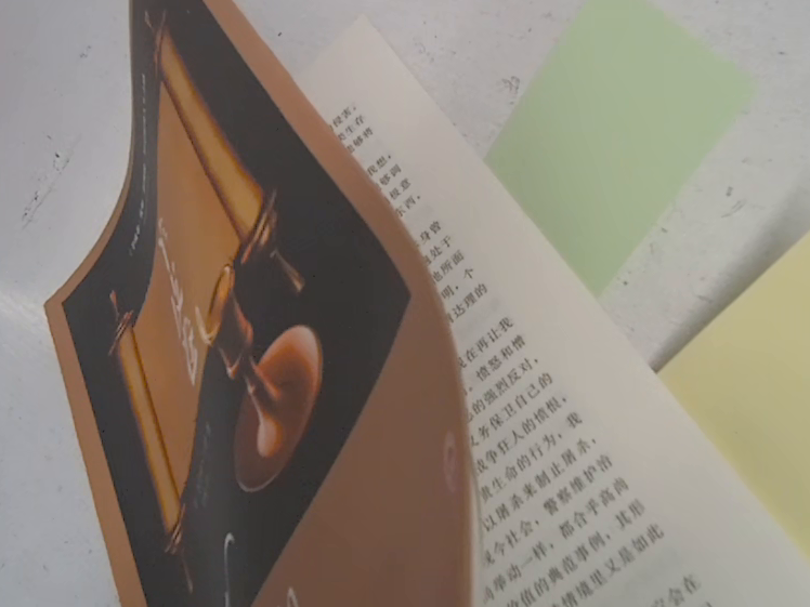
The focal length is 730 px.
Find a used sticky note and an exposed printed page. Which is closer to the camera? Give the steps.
Used sticky note: pixel (629, 104), depth ≈ 20.1 cm
Exposed printed page: pixel (673, 605), depth ≈ 15.8 cm
Compare the depths: 15.8 < 20.1
Closer to the camera: exposed printed page
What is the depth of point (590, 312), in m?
0.18
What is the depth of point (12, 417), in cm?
25.4
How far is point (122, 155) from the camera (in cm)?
27.5
